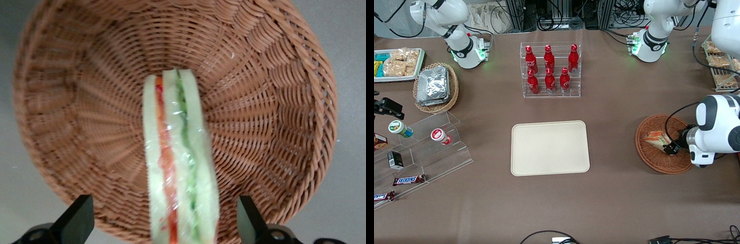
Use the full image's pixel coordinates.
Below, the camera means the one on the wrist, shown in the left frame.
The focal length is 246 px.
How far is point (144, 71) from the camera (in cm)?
24.4
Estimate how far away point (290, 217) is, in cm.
22.9
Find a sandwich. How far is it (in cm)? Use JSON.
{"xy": [178, 173], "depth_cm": 18.5}
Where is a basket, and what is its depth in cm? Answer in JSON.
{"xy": [267, 91], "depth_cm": 23.2}
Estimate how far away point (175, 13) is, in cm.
21.9
